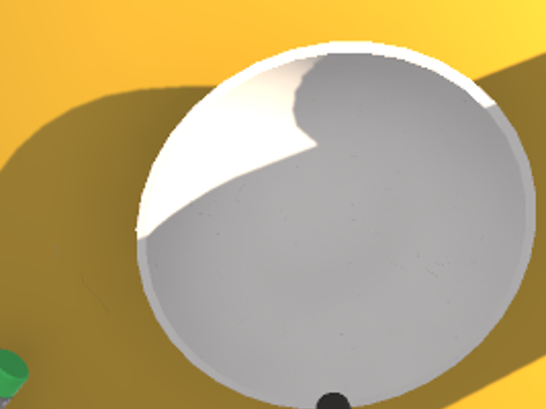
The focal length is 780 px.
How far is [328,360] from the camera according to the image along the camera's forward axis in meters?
0.276

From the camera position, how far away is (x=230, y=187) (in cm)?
26.2

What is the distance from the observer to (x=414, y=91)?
24.6 cm

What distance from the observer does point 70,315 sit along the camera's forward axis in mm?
276

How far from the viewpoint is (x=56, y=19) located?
9.50 inches

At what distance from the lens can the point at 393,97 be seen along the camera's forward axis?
9.85 inches

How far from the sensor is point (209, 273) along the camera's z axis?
0.875ft

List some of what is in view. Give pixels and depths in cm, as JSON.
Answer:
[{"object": "bowl", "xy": [336, 225], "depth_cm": 27.1}]
